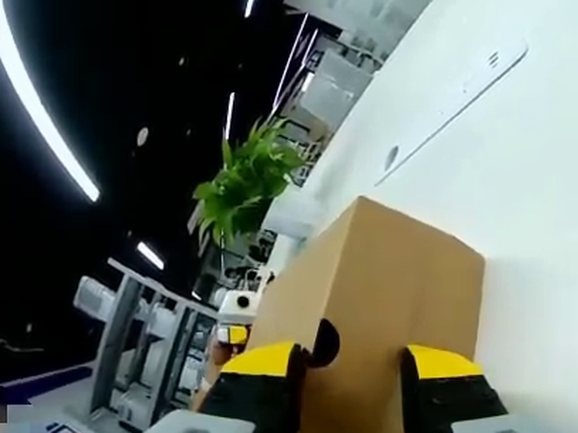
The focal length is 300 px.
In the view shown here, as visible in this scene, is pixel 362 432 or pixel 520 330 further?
pixel 520 330

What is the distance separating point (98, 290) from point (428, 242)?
7.383 feet

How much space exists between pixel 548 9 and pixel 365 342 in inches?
13.83

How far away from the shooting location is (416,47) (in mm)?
602

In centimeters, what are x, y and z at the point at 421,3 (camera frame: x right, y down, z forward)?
(130.1, -228.7, 234.6)

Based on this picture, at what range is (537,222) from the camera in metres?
0.14

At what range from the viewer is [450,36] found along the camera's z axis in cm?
40.9

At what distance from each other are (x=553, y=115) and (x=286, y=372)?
238 mm

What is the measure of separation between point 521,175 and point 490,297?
94mm

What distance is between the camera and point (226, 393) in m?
0.08

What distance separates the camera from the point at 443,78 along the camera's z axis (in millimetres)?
380

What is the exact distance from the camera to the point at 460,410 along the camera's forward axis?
0.06 meters

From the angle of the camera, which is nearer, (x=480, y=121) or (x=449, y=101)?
(x=480, y=121)

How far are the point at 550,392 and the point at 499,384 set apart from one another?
3.8 cm

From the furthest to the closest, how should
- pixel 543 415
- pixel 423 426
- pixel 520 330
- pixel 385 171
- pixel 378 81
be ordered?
pixel 378 81, pixel 385 171, pixel 520 330, pixel 543 415, pixel 423 426

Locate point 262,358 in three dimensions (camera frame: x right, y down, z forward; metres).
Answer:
(-0.011, 0.051, 0.099)

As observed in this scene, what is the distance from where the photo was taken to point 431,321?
0.385 feet

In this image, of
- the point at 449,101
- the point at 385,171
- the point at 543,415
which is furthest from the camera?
the point at 385,171

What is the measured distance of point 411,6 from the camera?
95.53 inches

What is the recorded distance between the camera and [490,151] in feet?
0.71

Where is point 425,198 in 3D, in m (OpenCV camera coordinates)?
(0.152, -0.021, 0.310)

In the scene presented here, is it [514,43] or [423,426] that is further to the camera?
[514,43]

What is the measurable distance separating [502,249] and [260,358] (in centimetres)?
17.2
